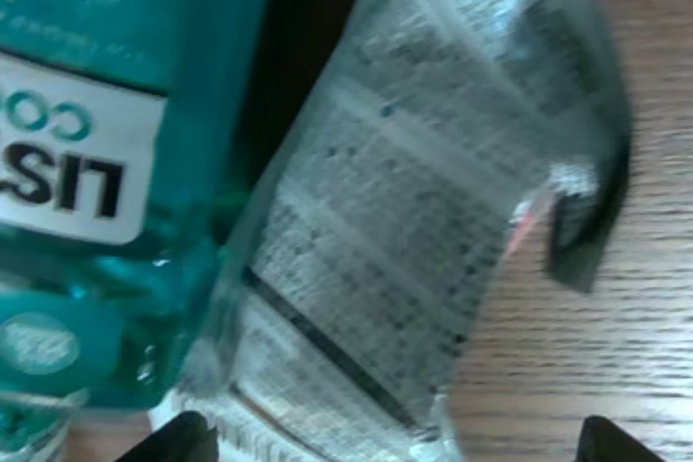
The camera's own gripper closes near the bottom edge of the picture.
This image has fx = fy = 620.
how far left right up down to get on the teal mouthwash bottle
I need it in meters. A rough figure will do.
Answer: 0.05 left, then 0.06 up
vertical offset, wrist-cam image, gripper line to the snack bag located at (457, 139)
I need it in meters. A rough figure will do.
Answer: 0.04 up
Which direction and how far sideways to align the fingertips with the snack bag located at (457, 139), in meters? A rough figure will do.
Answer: 0.01 right
